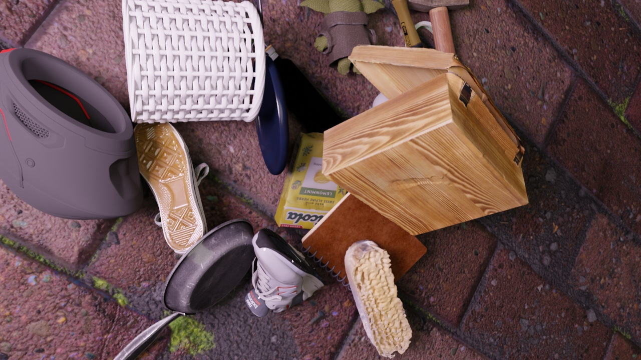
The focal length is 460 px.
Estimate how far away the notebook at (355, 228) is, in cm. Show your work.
Edge pixels: (324, 216), (400, 278)
Physical size parallel to the image plane ~ 19.0 cm
Size in the image = sqrt((400 - 324)**2 + (278 - 216)**2) = 98 px
Depth = focal length * physical size / size in the image = 460 * 19.0 / 98 = 89.2 cm
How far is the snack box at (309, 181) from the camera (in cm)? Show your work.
Edge pixels: (323, 133), (295, 228)
Physical size parallel to the image plane ~ 18.2 cm
Size in the image = sqrt((323 - 295)**2 + (228 - 133)**2) = 99 px
Depth = focal length * physical size / size in the image = 460 * 18.2 / 99 = 84.6 cm
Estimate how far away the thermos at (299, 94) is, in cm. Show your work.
Edge pixels: (266, 45), (335, 125)
Physical size parallel to the image plane ~ 19.6 cm
Size in the image = sqrt((335 - 266)**2 + (125 - 45)**2) = 106 px
Depth = focal length * physical size / size in the image = 460 * 19.6 / 106 = 85.1 cm
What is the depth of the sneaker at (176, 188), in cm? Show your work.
Edge pixels: (143, 122), (183, 254)
Physical size parallel to the image plane ~ 22.6 cm
Size in the image = sqrt((183 - 143)**2 + (254 - 122)**2) = 138 px
Depth = focal length * physical size / size in the image = 460 * 22.6 / 138 = 75.3 cm
